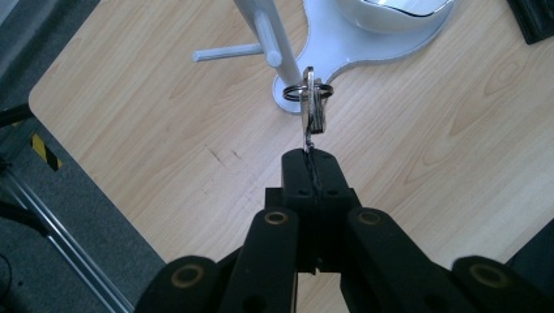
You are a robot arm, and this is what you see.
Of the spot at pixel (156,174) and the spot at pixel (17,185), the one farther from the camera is the spot at pixel (17,185).
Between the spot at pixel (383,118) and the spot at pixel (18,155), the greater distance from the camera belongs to the spot at pixel (18,155).
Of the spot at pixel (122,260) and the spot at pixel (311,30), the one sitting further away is the spot at pixel (122,260).
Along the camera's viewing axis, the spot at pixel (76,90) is 40.5 cm out.
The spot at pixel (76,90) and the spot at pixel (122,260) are 89.8 cm apart.
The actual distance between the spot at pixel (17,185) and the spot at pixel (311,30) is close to 145.8 cm.
